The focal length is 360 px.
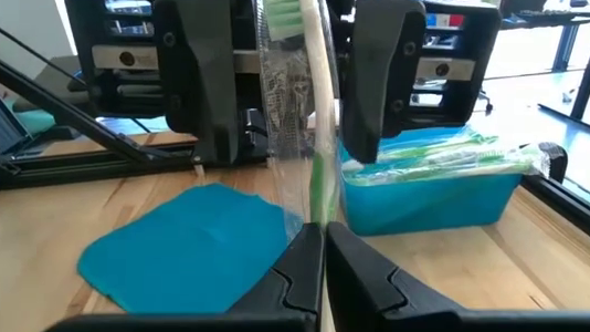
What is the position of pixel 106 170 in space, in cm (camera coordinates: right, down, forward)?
(-28.1, 0.7, 53.2)

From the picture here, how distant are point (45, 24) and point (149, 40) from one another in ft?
11.36

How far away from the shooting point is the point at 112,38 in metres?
0.15

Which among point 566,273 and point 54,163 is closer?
point 566,273

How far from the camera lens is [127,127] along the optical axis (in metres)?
0.70

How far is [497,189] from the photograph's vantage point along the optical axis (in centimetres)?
36.0

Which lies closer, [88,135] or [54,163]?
[88,135]

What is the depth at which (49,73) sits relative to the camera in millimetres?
821

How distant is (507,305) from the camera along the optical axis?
0.951 ft

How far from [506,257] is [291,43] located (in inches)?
13.02

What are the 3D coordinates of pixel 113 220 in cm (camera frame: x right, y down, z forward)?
(-22.3, 6.7, 43.6)

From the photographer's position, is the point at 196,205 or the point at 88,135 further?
the point at 88,135

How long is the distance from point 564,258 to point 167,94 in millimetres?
376

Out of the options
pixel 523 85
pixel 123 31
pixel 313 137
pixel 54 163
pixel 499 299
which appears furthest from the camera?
pixel 523 85

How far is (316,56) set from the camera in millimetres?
107

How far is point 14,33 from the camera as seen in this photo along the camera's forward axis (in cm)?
281.6

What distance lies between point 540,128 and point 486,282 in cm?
298.3

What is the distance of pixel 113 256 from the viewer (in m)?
0.37

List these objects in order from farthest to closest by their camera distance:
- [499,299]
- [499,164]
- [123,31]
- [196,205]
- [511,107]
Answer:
[511,107] → [196,205] → [499,164] → [499,299] → [123,31]

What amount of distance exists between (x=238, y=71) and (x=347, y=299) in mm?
116

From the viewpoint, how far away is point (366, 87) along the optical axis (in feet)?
0.44

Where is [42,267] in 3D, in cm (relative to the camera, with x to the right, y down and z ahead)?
(-26.3, 10.5, 36.6)

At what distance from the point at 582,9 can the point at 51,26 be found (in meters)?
3.81
